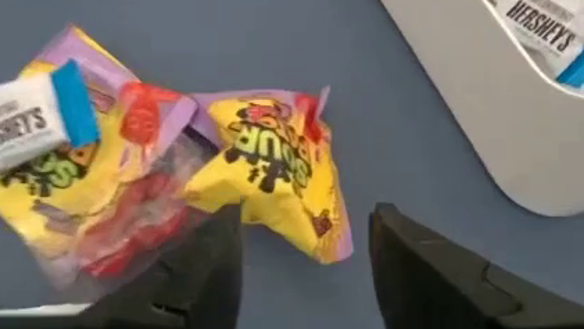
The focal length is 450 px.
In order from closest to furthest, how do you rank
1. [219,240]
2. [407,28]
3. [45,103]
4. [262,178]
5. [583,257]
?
[219,240] → [262,178] → [45,103] → [583,257] → [407,28]

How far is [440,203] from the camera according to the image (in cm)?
18.6

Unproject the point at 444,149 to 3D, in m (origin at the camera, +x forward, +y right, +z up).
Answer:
(0.196, 0.065, 0.007)

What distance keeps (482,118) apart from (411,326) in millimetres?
119

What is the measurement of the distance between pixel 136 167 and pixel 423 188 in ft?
0.377

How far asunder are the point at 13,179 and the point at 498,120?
18.3 cm

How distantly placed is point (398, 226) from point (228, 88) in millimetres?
123

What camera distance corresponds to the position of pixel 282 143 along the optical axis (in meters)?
0.141

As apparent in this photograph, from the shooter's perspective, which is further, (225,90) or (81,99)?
(225,90)

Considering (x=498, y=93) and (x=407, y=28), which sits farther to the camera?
(x=407, y=28)

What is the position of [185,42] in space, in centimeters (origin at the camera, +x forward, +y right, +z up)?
(20.4, -5.0, 5.6)

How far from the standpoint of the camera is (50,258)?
0.523 ft

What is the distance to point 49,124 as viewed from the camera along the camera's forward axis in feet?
0.517

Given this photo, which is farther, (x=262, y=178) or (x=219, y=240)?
(x=262, y=178)

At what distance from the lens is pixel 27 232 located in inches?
6.33

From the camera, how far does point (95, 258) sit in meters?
0.158

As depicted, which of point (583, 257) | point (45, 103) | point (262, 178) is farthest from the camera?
point (583, 257)

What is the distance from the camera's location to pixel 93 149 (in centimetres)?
16.8

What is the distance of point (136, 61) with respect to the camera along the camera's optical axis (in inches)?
7.75

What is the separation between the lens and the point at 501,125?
0.171 meters

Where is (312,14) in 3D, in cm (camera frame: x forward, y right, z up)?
(21.8, 1.0, 7.3)

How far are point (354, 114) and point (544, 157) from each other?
7.4cm

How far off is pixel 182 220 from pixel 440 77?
4.85 inches
